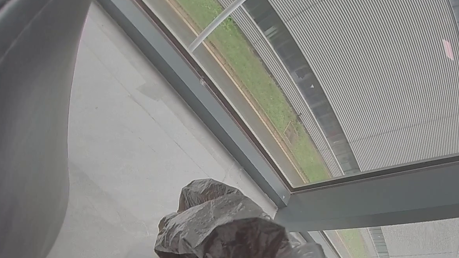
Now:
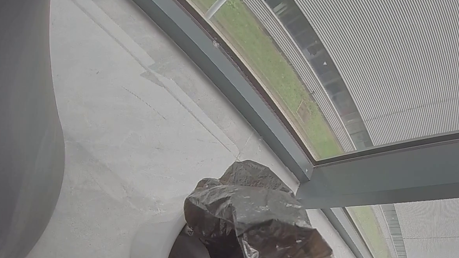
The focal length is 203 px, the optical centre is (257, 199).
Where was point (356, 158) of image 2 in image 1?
[336, 184]
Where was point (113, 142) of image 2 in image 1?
[109, 172]
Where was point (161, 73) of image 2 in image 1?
[153, 108]
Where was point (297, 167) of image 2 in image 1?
[275, 193]
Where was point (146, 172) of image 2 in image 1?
[138, 199]
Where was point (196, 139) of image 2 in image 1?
[184, 169]
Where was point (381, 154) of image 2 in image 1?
[363, 181]
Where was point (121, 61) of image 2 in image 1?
[117, 97]
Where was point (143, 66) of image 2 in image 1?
[137, 102]
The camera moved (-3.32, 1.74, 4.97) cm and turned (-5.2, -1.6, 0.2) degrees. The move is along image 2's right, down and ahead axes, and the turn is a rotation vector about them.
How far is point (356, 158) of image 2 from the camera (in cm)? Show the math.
Same point in image 1: (336, 184)
Lens distortion: too large to triangulate
Depth by eye ≈ 61.5 cm
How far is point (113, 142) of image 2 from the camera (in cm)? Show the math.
Same point in image 1: (109, 172)
Lens distortion: too large to triangulate
Depth by eye ≈ 32.1 cm
